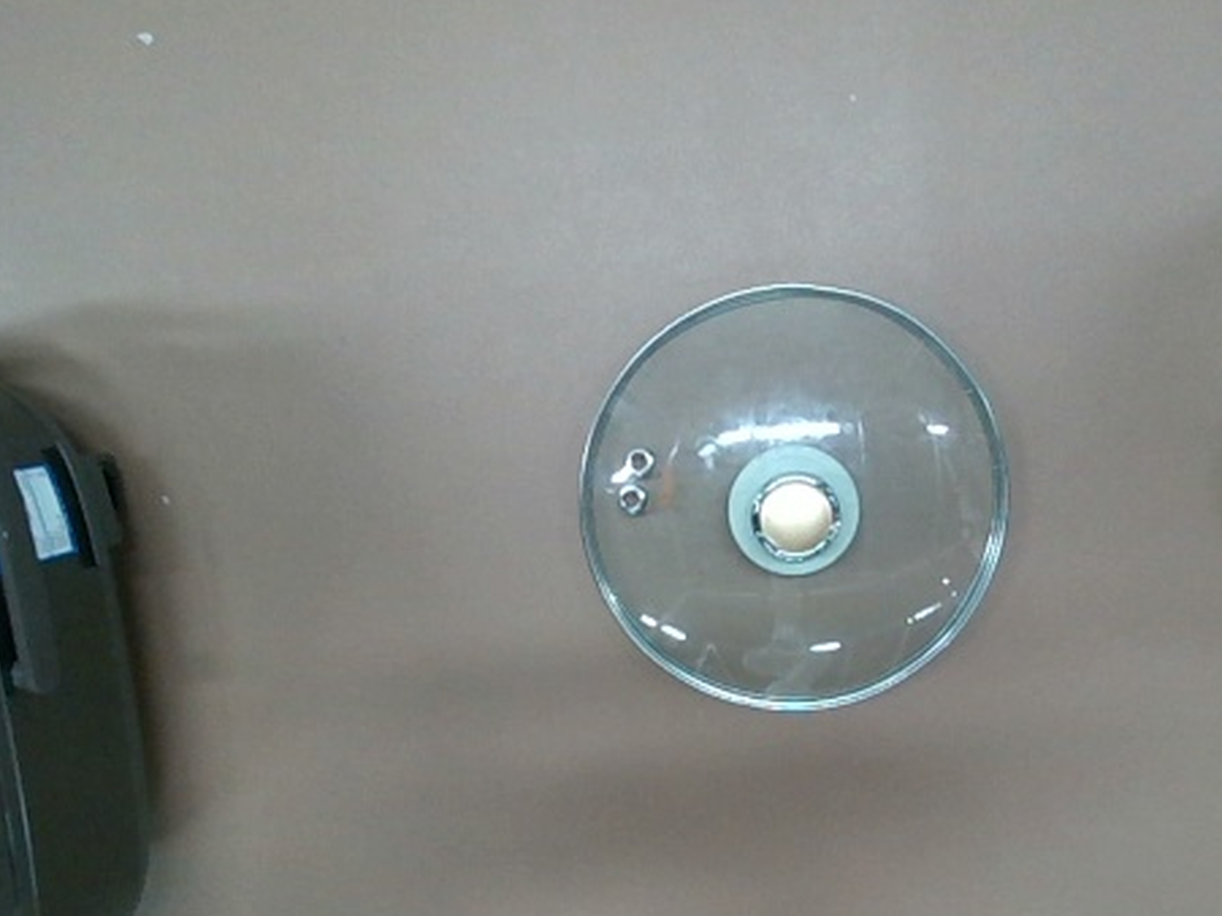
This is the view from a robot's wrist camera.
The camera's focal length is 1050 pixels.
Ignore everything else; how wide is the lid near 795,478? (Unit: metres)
0.240

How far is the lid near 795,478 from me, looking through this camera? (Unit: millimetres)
564

